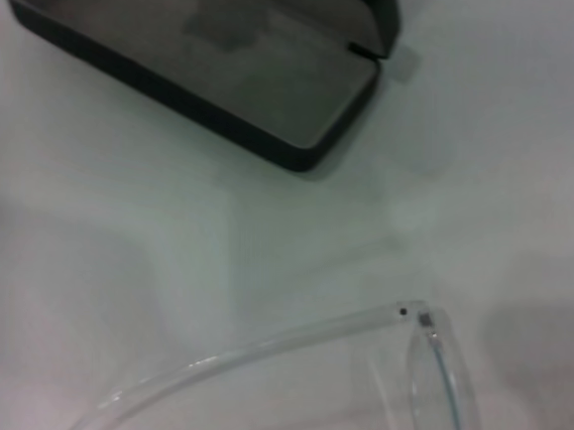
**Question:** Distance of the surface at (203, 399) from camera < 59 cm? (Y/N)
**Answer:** Y.

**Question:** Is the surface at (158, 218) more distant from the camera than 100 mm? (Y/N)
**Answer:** Y.

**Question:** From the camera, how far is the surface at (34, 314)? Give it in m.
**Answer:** 0.248 m.

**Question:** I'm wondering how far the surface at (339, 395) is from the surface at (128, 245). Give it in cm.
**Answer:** 10.6 cm.

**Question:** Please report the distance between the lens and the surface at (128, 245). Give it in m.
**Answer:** 0.259 m.

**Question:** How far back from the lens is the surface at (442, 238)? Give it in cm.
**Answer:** 26.1 cm.

